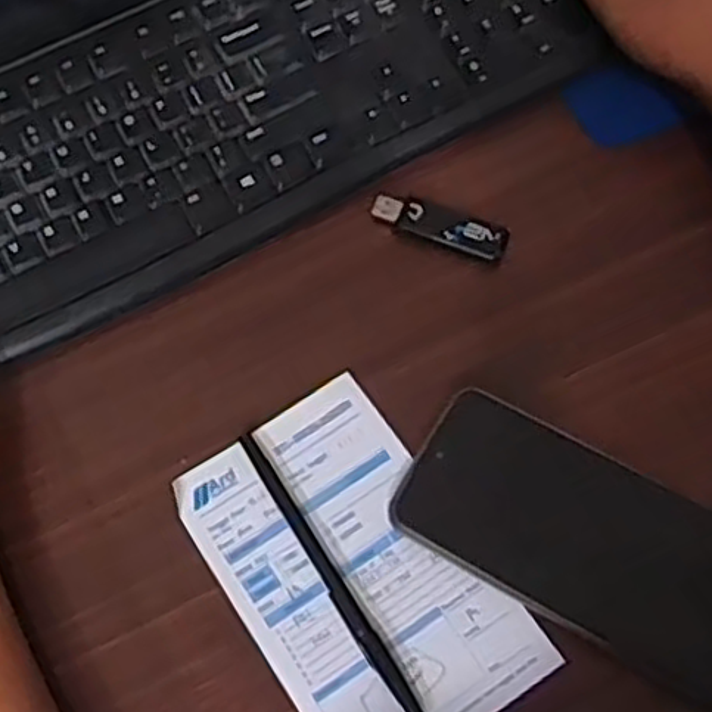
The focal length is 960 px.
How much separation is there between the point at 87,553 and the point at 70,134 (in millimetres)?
217

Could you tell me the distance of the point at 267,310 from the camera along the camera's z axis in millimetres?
480

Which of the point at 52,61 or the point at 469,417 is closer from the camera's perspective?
the point at 469,417

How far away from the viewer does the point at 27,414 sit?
17.99 inches

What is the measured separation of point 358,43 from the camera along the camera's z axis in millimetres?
517

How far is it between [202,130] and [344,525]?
0.711 feet

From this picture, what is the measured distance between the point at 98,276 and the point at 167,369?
0.060 meters

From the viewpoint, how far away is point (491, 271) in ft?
1.613

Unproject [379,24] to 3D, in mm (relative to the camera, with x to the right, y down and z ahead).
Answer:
(12, -178, 519)

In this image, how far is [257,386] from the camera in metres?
0.472

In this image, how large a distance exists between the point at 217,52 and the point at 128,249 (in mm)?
120

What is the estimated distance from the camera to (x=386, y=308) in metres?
0.488

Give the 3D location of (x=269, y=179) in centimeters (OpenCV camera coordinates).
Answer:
(-4.5, -9.0, 48.9)

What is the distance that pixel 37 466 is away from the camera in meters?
0.449

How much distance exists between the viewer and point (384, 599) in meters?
0.427

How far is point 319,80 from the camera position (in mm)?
509

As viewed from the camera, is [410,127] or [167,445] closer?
[167,445]

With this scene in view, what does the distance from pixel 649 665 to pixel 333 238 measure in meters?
0.248

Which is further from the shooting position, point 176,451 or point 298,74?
point 298,74

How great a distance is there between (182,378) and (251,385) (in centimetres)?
3.4

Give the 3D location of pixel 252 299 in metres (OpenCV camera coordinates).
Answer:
(-0.052, -0.028, 0.480)
